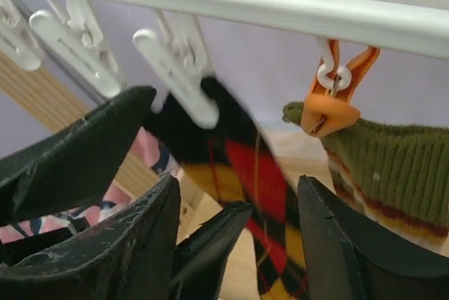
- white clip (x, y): (180, 75)
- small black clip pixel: not in the image
